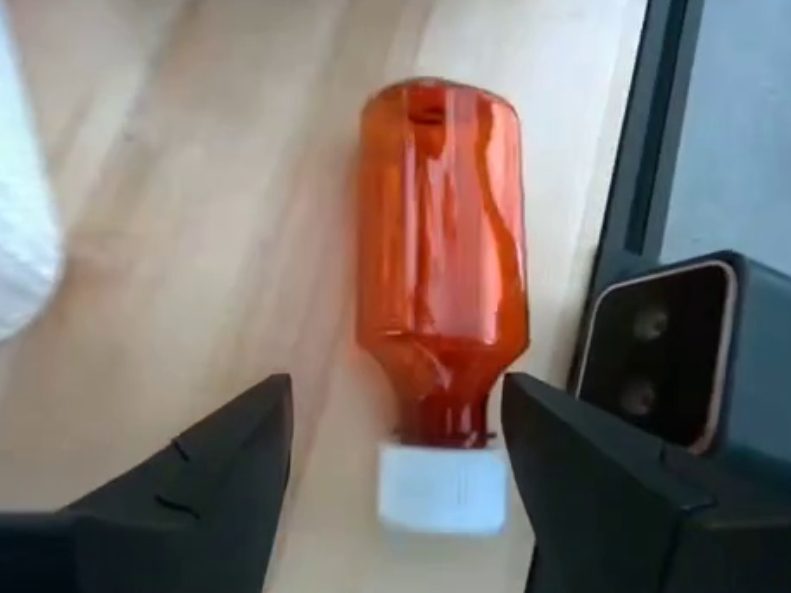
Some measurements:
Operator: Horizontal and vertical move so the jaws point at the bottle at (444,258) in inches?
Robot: 0.5 in to the right and 0.7 in up, then it's aligned.
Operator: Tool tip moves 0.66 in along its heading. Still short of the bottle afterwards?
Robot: Yes.
